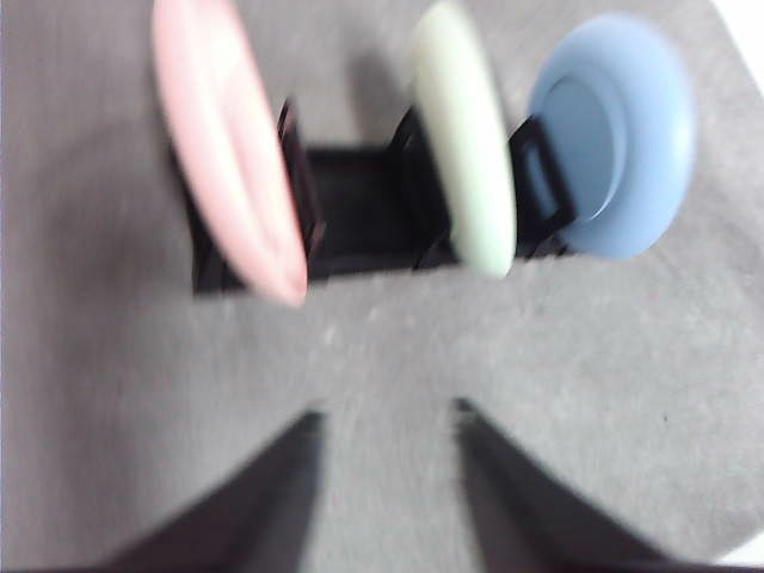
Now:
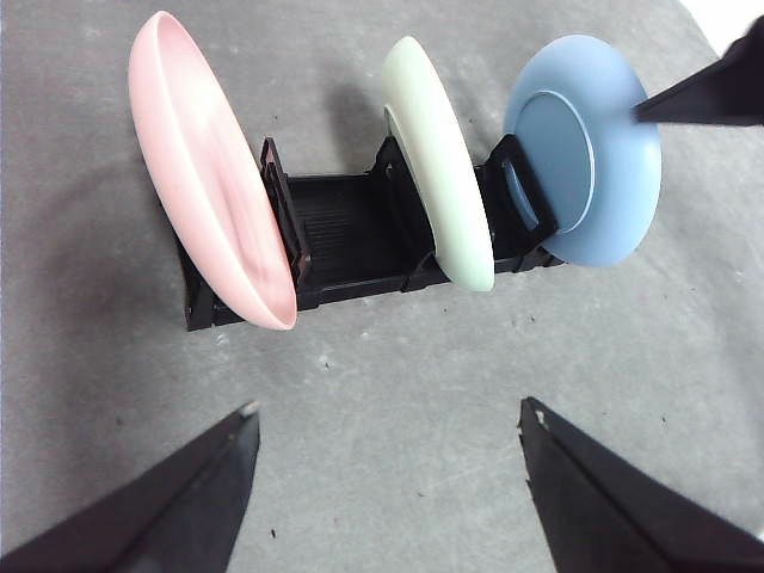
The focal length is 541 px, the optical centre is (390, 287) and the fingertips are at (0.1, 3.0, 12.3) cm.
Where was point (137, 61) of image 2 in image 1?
[163, 3]
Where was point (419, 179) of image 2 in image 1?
[444, 153]
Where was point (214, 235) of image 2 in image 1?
[232, 193]
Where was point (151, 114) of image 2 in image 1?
[174, 59]
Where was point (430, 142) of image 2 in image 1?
[460, 114]
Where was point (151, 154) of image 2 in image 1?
[171, 104]
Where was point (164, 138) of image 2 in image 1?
[187, 84]
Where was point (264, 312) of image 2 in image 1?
[278, 279]
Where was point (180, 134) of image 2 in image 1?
[204, 84]
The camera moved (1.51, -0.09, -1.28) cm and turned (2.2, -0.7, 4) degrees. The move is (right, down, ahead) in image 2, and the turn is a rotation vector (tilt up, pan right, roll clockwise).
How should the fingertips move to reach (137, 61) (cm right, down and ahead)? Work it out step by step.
Match in image 1: (163, 3)
Lens distortion: small
Without the rotation = (163, 3) rotated by (-2.2, 0.7, -4) degrees = (157, 46)
Shift in x = 157 - 137 = 20 px
Pixels from centre = 157 - 390 = -233 px
Depth = (focal length * move right - pixels from centre * move ahead) / shift = (541 * 1.51 - (-233) * (-1.28)) / 20 = (816.91 - 298.24) / 20 = 518.67 / 20 = 25.9 cm
Right of the camera ≈ -12.0 cm
Down from the camera ≈ -10.7 cm
From the fingertips = (right, down, depth) - fingertips = (-12.0, -10.7, 25.9) - (0.1, 3.0, 12.3) = (-12.1, -13.7, 13.6) cm
Would the fingertips close on that exact spot? no
